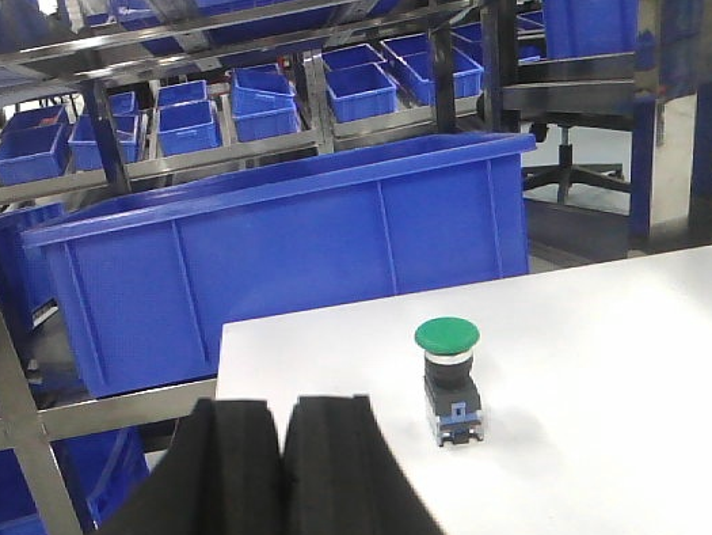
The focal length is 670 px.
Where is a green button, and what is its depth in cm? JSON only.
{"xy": [449, 336], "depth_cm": 39.8}
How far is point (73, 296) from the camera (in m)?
0.616
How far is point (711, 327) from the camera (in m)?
0.475
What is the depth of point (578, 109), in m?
0.969
